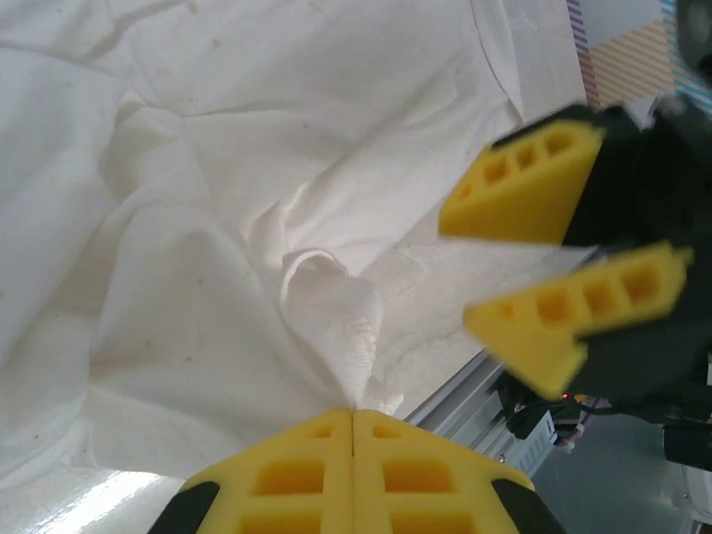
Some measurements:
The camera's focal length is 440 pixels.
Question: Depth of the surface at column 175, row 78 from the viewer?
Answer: 24.0 cm

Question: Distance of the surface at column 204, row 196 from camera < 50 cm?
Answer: yes

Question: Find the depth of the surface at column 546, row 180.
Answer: 16.0 cm

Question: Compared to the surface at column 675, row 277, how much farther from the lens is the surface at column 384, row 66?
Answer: 22.1 cm

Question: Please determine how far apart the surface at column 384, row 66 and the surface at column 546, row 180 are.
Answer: 22.4 cm

